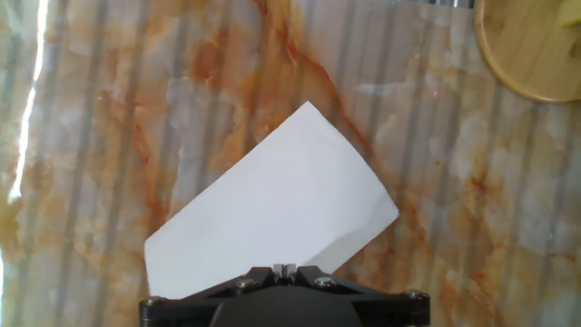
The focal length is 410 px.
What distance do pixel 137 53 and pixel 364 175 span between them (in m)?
0.250

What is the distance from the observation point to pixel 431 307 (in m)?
0.416

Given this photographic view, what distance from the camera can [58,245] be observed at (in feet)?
1.332

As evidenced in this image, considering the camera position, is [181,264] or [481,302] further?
[481,302]

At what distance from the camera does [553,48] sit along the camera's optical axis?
0.402 metres

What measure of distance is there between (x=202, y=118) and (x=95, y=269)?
18.3 centimetres

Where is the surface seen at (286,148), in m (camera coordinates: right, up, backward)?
(-0.006, 0.011, -0.387)

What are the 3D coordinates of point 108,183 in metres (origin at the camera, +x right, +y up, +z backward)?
(-0.182, -0.024, -0.405)

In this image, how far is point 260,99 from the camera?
1.333 ft

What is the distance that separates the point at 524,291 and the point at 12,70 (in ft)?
1.817

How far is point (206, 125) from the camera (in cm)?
40.6

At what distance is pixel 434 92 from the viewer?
41.0 cm

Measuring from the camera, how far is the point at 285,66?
1.331ft

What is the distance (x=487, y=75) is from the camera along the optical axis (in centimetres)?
41.1

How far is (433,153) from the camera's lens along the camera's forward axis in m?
0.412

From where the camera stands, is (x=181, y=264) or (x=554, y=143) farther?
(x=554, y=143)

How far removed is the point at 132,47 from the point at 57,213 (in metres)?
0.179

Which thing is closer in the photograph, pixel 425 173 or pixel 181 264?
pixel 181 264

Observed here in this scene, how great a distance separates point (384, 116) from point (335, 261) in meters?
0.153

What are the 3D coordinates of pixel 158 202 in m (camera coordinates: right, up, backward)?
(-0.134, -0.042, -0.407)

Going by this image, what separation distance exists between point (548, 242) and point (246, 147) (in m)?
0.321
